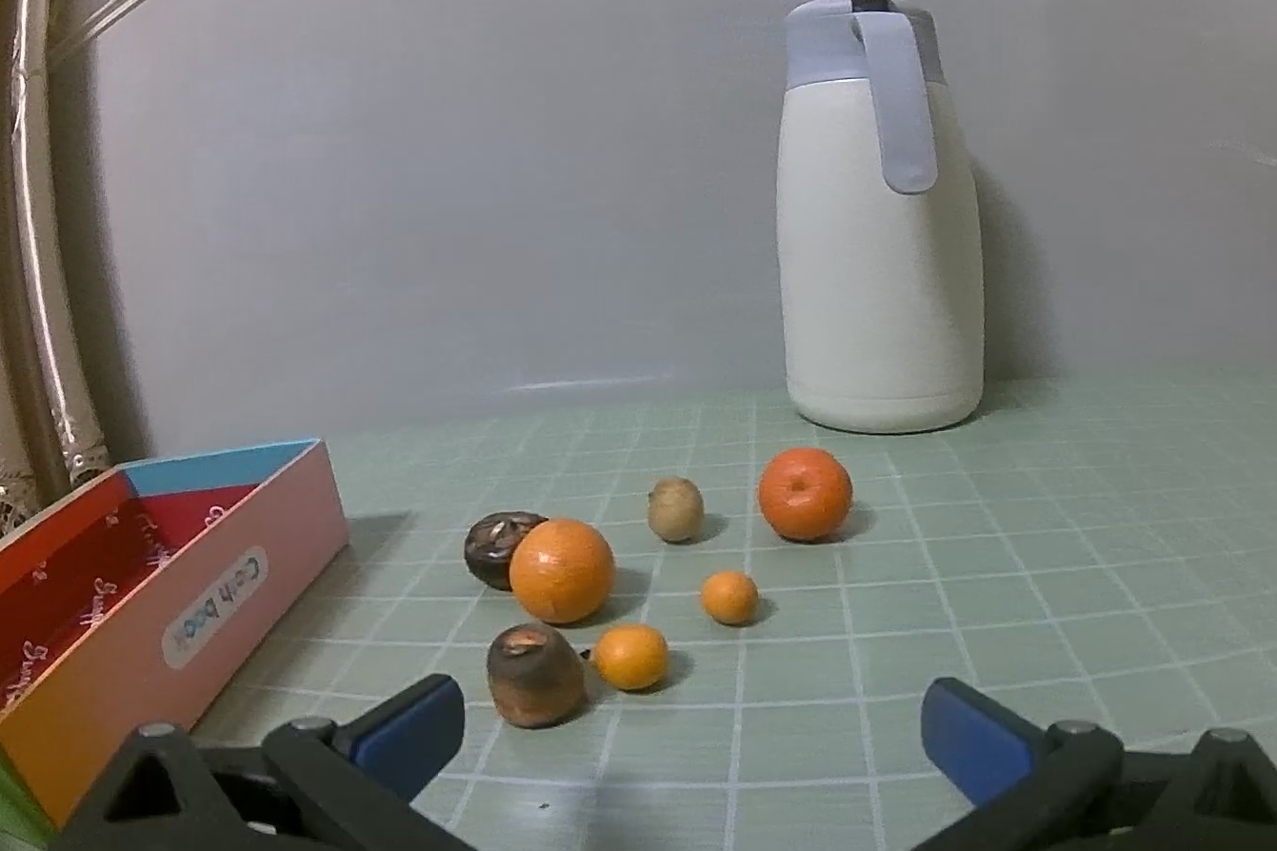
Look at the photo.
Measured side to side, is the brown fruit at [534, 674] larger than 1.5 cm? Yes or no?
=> Yes.
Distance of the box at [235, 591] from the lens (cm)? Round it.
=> 23 cm.
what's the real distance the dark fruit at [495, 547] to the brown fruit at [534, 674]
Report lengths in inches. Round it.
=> I'd say 4 in.
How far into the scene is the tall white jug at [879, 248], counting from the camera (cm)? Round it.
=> That's 35 cm.
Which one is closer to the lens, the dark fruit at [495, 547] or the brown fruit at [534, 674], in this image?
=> The brown fruit.
